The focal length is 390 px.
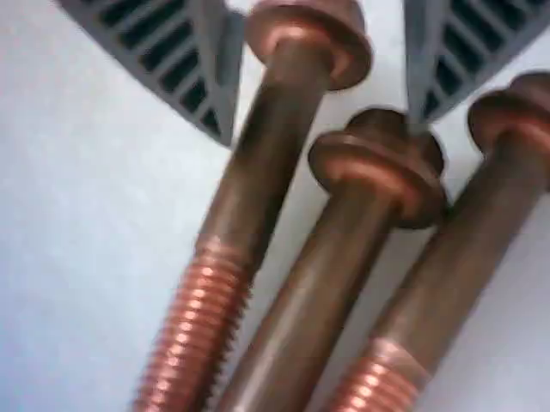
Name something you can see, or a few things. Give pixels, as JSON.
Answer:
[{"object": "bolts", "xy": [344, 257]}]

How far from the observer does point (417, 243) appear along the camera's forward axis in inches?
5.64
